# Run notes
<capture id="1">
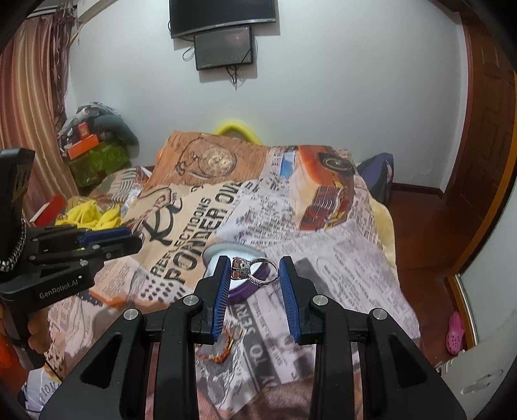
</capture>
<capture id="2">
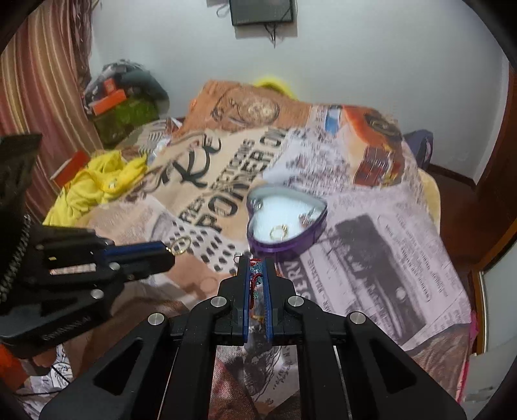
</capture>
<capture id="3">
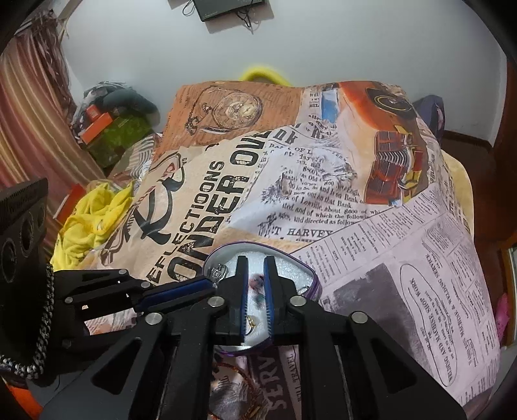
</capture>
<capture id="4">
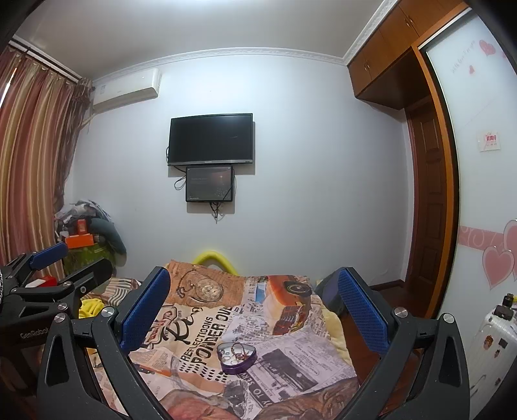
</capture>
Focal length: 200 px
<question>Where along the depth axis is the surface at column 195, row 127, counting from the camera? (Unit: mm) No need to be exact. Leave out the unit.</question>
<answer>1521</answer>
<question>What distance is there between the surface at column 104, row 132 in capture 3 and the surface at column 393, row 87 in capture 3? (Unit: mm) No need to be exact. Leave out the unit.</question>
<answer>1644</answer>
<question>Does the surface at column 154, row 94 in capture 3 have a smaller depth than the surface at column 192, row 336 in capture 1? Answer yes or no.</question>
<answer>no</answer>
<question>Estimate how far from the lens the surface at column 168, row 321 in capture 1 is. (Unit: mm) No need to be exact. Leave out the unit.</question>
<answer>64</answer>
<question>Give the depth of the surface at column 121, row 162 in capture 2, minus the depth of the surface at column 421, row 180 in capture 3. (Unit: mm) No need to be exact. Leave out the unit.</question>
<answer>390</answer>
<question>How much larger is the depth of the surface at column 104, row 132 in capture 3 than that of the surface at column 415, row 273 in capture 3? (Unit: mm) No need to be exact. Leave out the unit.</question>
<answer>935</answer>
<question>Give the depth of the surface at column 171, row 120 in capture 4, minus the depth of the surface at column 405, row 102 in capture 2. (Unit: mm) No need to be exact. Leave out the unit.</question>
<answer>600</answer>
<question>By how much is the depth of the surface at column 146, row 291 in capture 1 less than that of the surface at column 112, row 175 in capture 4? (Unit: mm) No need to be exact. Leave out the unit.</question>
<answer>1343</answer>
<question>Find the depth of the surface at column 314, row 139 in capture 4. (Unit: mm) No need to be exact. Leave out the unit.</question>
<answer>1619</answer>
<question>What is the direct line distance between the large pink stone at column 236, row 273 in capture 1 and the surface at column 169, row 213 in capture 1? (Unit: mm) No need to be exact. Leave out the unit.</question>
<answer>323</answer>
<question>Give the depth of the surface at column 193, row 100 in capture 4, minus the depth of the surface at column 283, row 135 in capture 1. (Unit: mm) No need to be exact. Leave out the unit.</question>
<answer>220</answer>
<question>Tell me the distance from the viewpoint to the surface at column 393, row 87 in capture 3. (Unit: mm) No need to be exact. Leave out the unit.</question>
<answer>391</answer>
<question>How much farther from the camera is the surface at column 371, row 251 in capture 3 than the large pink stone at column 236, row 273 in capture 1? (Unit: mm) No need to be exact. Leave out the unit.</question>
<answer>34</answer>
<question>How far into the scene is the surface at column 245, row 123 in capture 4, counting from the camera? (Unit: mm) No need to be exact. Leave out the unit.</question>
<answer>1532</answer>
